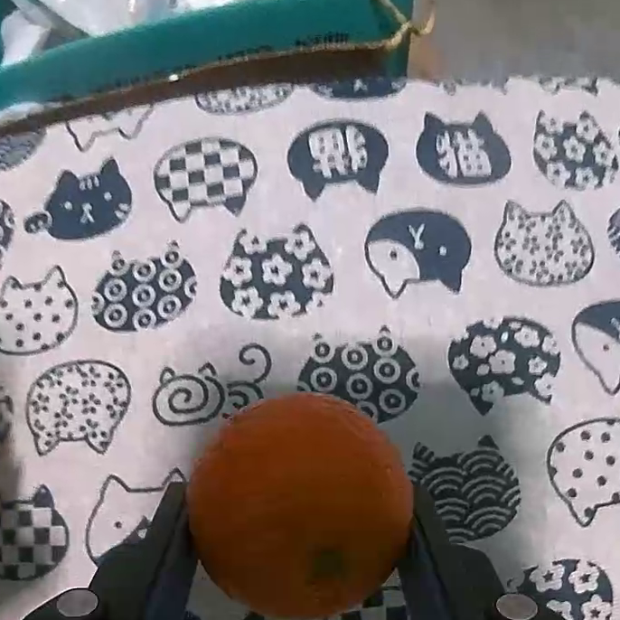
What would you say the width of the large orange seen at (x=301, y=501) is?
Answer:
Around 4.1 cm
